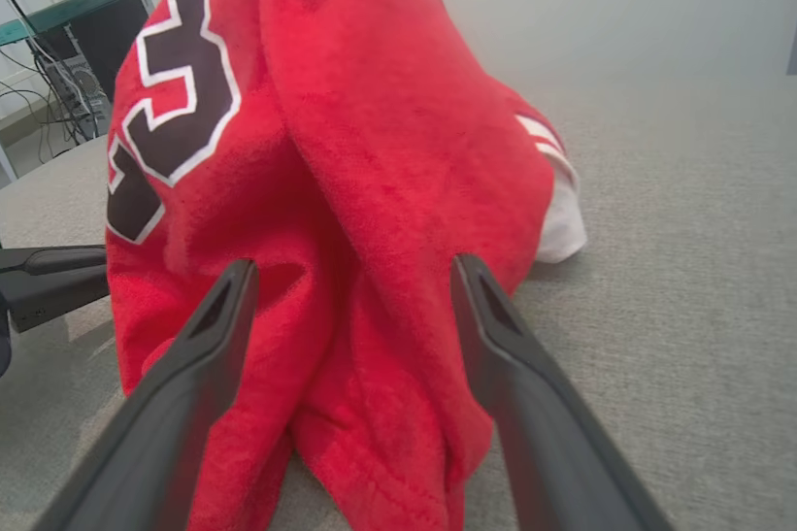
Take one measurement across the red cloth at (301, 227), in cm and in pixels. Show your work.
Actual size: about 14.6 cm
Edges: (111, 225), (539, 230)
Size in the image = sqrt((539 - 111)^2 + (230 - 225)^2) = 428 px
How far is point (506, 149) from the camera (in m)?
0.133
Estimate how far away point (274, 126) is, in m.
0.120
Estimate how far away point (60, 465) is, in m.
0.211
